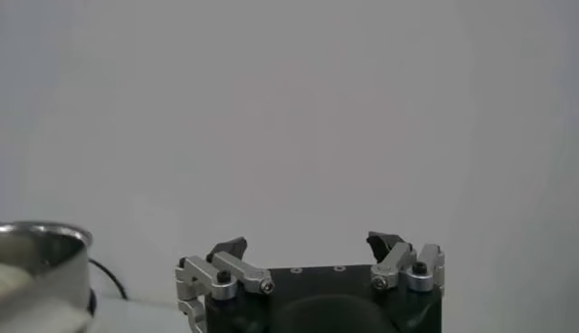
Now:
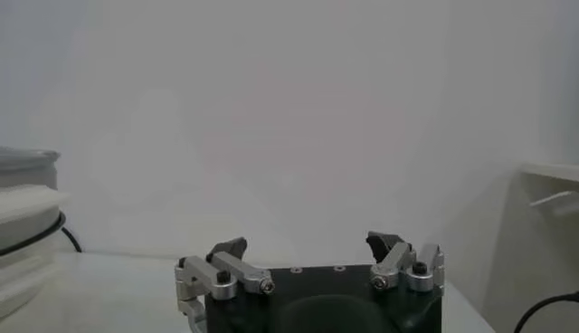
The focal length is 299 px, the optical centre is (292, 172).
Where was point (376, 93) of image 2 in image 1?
[443, 145]
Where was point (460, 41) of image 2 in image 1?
[556, 80]
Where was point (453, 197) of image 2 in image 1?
[545, 272]
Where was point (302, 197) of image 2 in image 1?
[353, 261]
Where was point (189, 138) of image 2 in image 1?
[231, 193]
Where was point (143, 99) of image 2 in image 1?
[186, 152]
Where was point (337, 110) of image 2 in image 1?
[395, 165]
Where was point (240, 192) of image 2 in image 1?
[283, 251]
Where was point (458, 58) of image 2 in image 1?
[552, 101]
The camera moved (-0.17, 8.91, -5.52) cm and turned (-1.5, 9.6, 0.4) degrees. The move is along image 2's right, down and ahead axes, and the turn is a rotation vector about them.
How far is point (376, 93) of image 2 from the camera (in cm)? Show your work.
In image 1: (443, 145)
Lens distortion: small
Without the rotation = (443, 145) rotated by (1.5, -9.6, -0.4) degrees = (385, 138)
Parallax in y = 138 - 93 = 45 px
Pixels from centre = 138 - 172 = -34 px
Depth = (focal length · move down - pixels from centre · move ahead) / parallax = (299 · 8.91 - (-34) · (-5.52)) / 45 = (2664.09 - 187.68) / 45 = 2476.41 / 45 = 55.0 cm
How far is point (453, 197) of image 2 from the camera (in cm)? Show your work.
In image 1: (545, 272)
Lens distortion: small
Without the rotation = (545, 272) rotated by (1.5, -9.6, -0.4) degrees = (468, 251)
Parallax in y = 251 - 197 = 54 px
Pixels from centre = 251 - 172 = 79 px
Depth = (focal length · move down - pixels from centre · move ahead) / parallax = (299 · 8.91 - 79 · (-5.52)) / 54 = (2664.09 - (-436.08)) / 54 = 3100.17 / 54 = 57.4 cm
